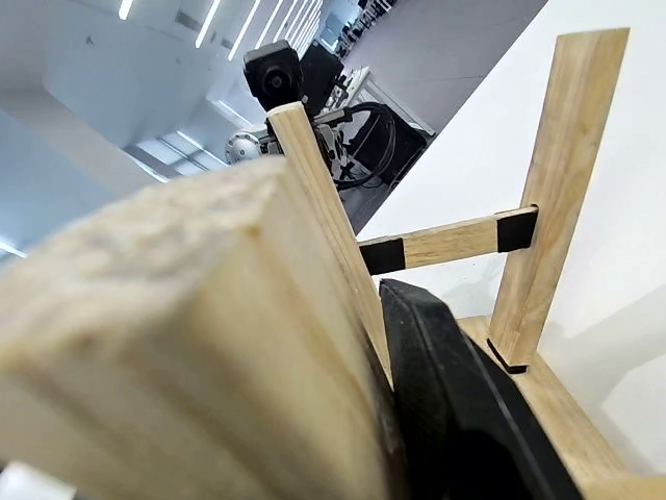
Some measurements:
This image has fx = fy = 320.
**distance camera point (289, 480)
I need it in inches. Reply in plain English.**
Along the camera's viewing axis, point (289, 480) is 2.1 inches out.

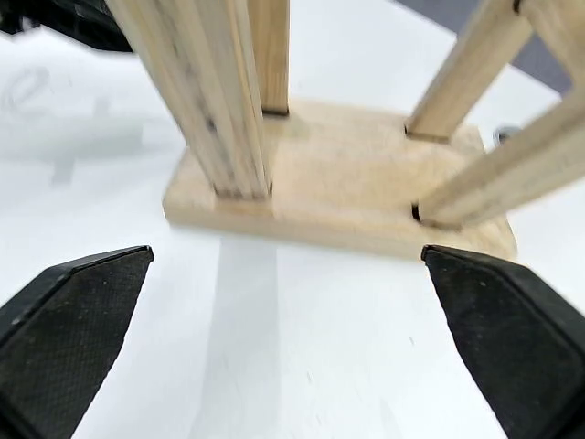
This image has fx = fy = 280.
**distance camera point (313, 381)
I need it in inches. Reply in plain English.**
Along the camera's viewing axis, point (313, 381) is 6.3 inches out.

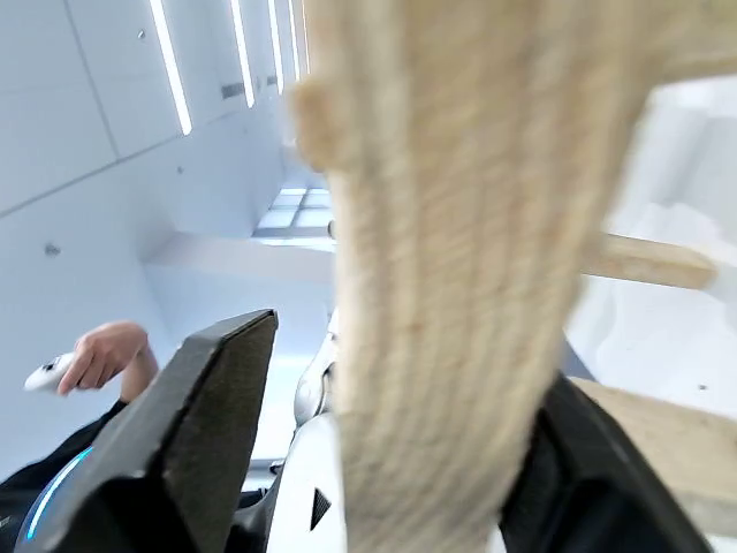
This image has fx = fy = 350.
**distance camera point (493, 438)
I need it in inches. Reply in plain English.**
Along the camera's viewing axis, point (493, 438) is 2.4 inches out.

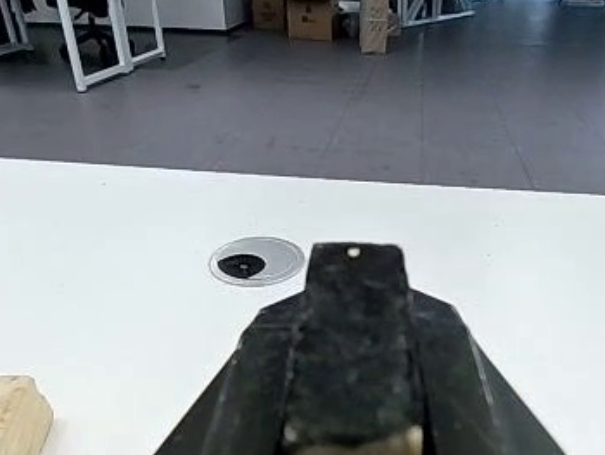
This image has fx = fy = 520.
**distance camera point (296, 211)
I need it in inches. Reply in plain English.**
Along the camera's viewing axis, point (296, 211) is 13.3 inches out.

